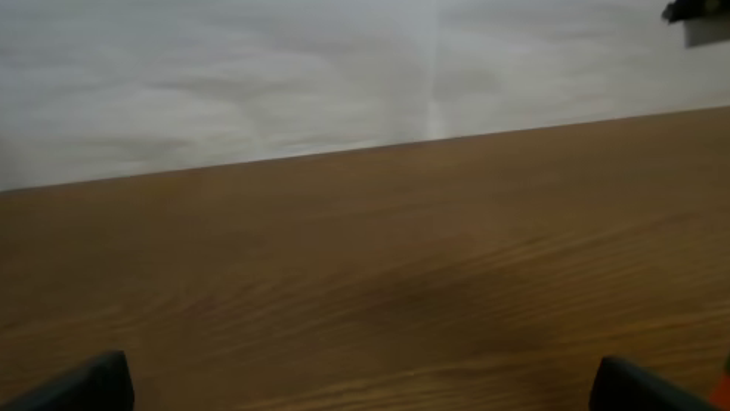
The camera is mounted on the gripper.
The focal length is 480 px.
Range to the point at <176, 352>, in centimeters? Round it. 34
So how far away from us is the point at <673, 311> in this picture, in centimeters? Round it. 37
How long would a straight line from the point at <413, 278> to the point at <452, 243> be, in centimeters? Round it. 7
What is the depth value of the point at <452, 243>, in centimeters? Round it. 45
